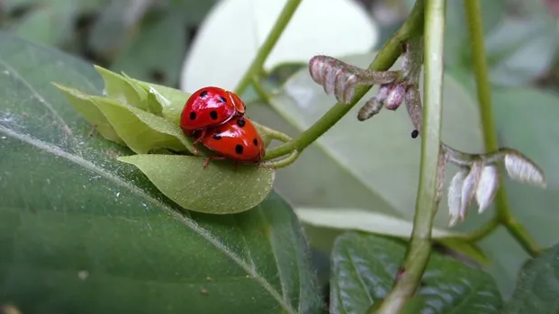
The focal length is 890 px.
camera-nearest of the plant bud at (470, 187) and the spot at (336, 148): The plant bud at (470, 187).
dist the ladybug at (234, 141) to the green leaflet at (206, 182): 0.4 cm.
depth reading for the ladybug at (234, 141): 7.4 cm.
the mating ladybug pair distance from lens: 7.7 cm.
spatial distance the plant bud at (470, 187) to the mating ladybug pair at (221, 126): 2.2 cm.
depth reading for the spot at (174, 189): 7.0 cm.
